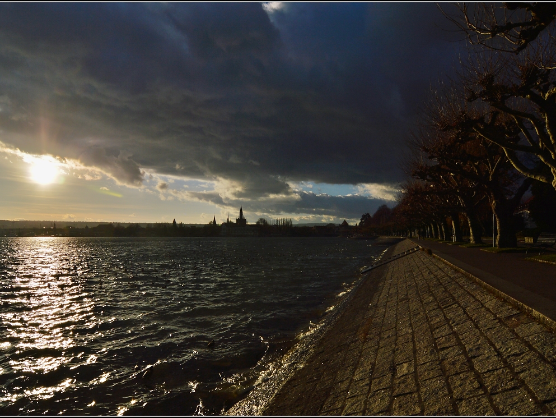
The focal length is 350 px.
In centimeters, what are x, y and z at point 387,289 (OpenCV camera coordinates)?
(501, 368, 1562)

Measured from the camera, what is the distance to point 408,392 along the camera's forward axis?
5414mm

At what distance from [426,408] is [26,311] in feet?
65.8

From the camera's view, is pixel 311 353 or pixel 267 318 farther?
pixel 267 318

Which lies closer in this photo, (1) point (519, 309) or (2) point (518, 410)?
(2) point (518, 410)

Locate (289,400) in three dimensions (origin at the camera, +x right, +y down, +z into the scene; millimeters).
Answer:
(242, 3993, 7221)

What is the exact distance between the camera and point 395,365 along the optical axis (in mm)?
6557

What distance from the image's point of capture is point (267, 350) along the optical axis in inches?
440

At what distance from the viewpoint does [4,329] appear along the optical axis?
48.4 feet

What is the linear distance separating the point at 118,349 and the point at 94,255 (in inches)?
2367

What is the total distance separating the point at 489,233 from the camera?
60.1m

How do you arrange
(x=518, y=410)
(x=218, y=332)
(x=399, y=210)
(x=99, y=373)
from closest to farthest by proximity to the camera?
(x=518, y=410) → (x=99, y=373) → (x=218, y=332) → (x=399, y=210)

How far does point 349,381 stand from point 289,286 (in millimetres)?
17341

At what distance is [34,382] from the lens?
31.2 feet

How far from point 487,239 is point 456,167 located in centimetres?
3168

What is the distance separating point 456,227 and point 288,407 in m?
39.2

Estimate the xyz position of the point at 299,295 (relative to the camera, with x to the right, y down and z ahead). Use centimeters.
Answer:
(131, 513, 2042)

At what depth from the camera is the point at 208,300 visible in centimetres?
1994

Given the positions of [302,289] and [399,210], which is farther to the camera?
[399,210]

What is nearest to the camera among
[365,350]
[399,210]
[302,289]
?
[365,350]

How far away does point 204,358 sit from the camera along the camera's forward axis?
10.7 metres

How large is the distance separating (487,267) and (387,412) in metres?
9.37

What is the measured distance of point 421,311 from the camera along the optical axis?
9282 mm
